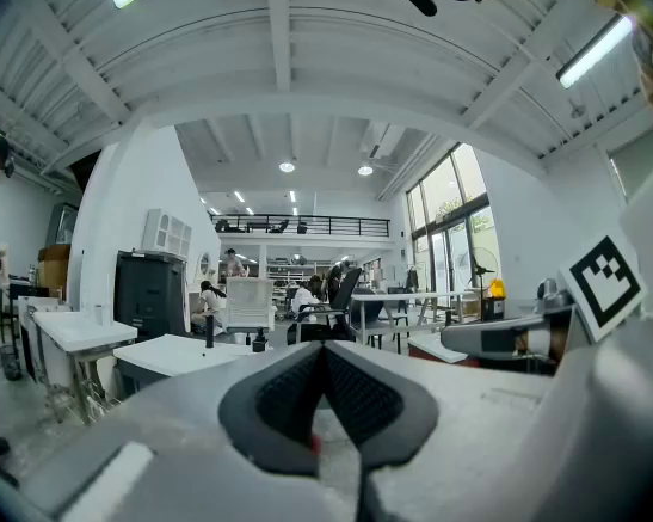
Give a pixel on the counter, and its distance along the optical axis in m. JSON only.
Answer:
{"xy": [174, 355], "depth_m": 0.640}

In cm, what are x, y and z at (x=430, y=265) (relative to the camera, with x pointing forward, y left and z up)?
(492.9, -304.1, -17.1)

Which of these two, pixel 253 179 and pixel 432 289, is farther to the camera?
pixel 253 179

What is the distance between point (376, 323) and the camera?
5.778 feet

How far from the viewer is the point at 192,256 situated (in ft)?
10.60

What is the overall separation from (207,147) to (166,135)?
3.71 m

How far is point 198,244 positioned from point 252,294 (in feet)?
9.80

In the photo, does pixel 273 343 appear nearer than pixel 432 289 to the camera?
Yes

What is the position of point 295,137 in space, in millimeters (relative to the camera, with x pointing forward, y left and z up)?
(4805, 932, 3819)

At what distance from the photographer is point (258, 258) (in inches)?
248.53

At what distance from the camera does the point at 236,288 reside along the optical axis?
4.977 feet

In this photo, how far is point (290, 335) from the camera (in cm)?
132.4

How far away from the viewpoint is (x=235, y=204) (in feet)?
21.82

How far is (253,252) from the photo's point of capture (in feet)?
20.65

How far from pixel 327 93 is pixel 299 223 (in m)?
5.53

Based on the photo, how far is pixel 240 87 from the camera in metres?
1.02

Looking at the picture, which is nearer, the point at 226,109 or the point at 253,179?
the point at 226,109

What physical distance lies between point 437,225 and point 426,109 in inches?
158.17
